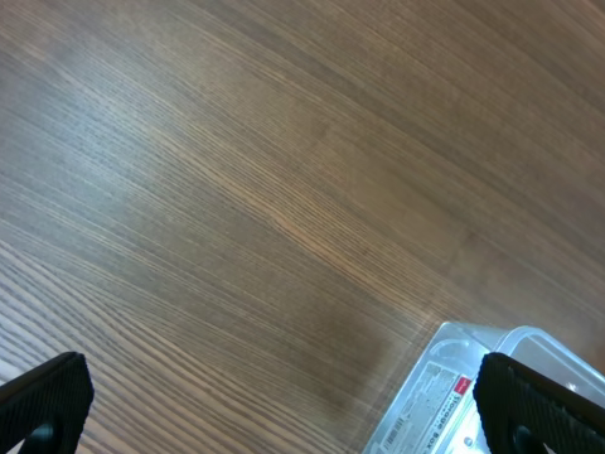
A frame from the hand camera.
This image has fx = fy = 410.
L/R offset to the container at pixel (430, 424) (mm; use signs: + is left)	-95
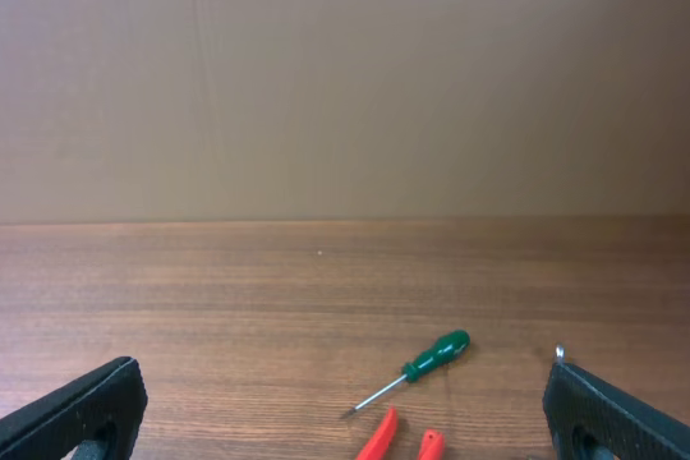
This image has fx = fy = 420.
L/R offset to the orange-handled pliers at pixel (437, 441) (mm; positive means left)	-61
